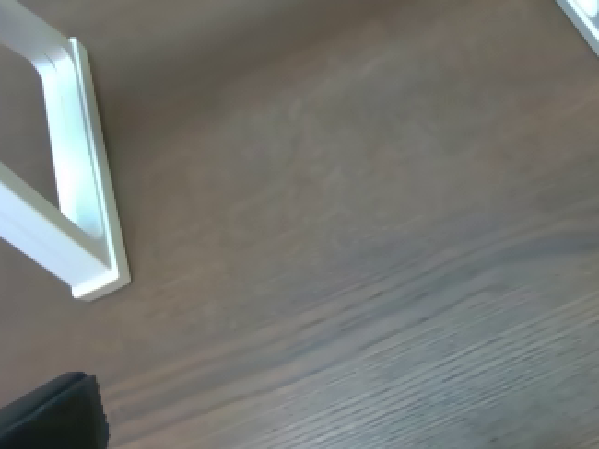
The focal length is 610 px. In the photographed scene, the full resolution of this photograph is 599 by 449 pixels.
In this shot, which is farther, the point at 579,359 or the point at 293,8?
the point at 293,8

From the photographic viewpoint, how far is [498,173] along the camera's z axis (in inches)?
10.83

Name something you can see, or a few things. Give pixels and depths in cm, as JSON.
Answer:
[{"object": "white-legged pipette stand", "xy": [72, 175], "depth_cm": 33.6}]

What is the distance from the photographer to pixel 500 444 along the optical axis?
23.4 cm

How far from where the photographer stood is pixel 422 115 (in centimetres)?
30.0

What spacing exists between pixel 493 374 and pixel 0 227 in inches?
8.45

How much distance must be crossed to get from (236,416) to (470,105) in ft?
0.603

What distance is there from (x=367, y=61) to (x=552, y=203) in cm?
12.7

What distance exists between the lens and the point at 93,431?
0.327 ft

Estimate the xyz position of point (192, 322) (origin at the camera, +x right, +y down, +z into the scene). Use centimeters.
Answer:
(-4.9, 4.7, 29.9)

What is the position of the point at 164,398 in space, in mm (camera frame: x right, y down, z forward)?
(-60, 79, 289)

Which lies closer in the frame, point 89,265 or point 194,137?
point 89,265

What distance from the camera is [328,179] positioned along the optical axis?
304 mm

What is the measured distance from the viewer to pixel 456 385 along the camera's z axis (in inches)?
9.76

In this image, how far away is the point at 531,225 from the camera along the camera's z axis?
10.26 inches

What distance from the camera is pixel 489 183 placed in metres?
0.275

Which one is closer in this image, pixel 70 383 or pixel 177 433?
pixel 70 383

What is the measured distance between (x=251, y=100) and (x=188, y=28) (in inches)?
2.93
